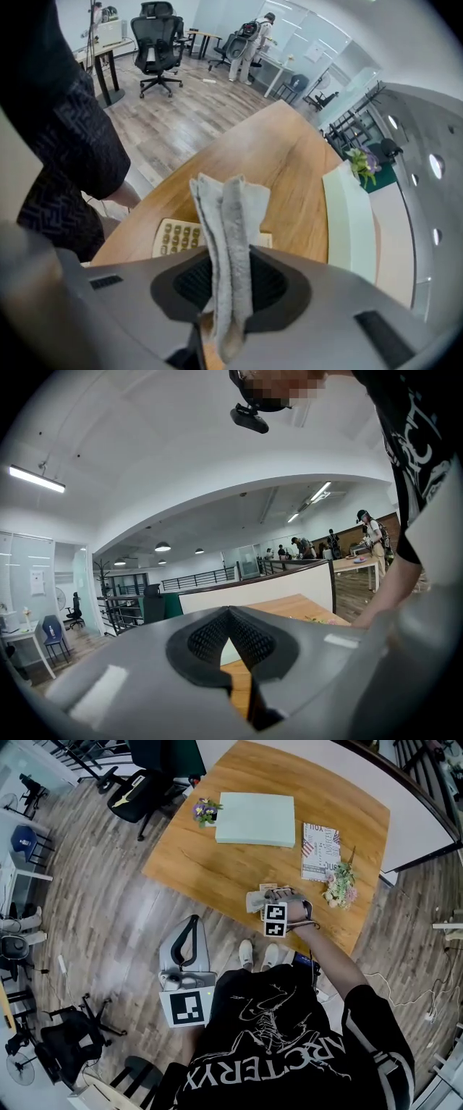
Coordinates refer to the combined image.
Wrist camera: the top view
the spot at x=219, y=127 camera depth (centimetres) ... 126
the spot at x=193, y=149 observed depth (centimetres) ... 105
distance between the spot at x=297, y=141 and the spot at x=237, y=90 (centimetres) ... 217
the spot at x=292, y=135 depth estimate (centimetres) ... 31
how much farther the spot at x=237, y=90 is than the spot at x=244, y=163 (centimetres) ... 158
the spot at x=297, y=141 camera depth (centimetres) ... 31
